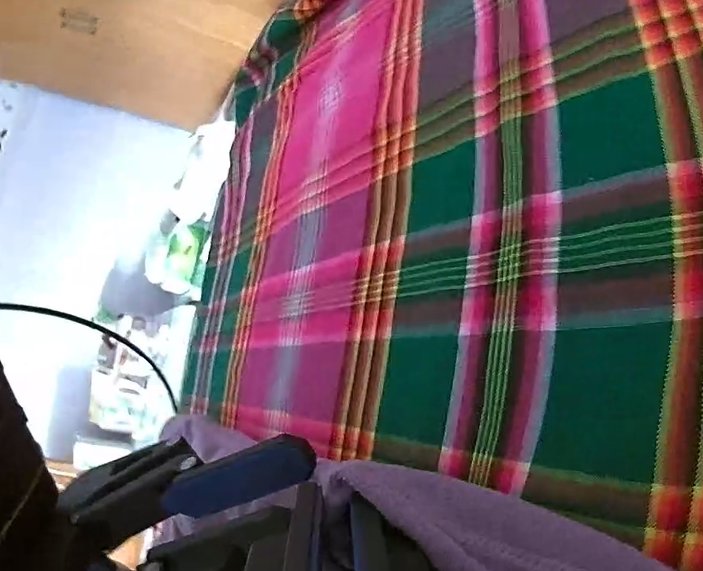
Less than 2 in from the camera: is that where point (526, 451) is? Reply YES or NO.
NO

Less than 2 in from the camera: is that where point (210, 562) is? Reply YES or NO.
NO

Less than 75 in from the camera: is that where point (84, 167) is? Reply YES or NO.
YES

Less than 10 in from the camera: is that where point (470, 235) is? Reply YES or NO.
YES

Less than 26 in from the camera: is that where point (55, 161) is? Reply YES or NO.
NO

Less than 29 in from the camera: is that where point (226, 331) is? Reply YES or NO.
YES

